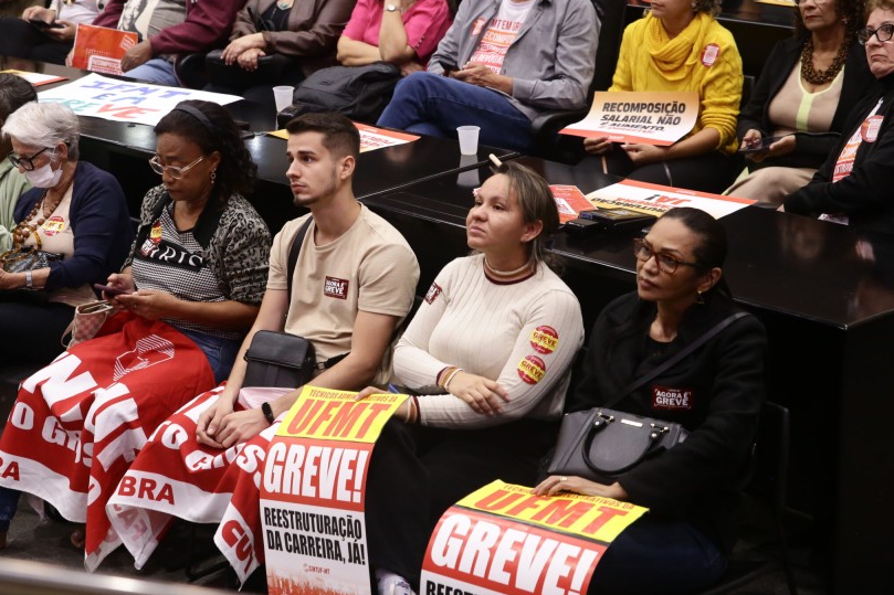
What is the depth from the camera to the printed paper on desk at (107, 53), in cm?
568.4
